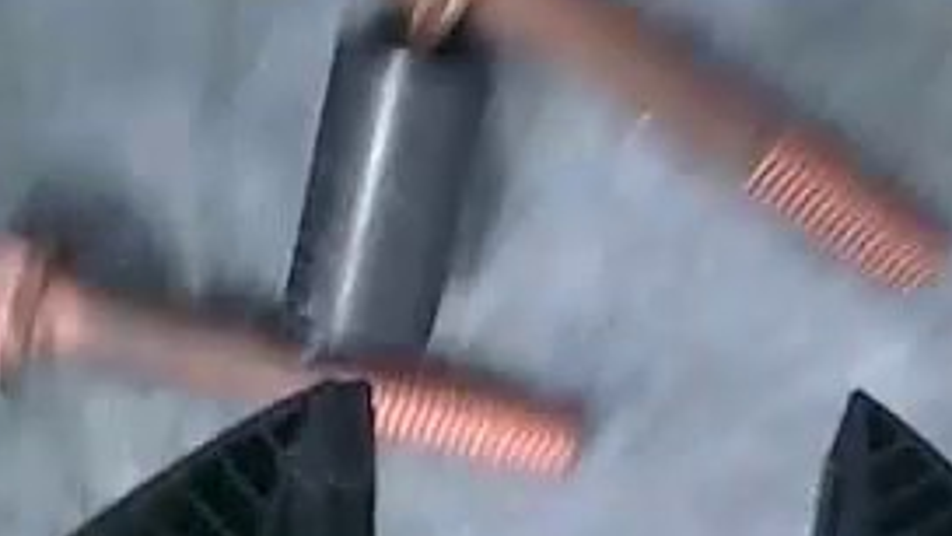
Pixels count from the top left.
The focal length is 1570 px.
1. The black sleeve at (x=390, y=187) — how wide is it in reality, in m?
0.018 metres, roughly.
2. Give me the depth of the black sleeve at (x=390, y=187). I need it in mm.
Maybe 171 millimetres.
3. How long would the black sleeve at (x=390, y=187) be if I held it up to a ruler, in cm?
I'd put the black sleeve at (x=390, y=187) at 3.6 centimetres.
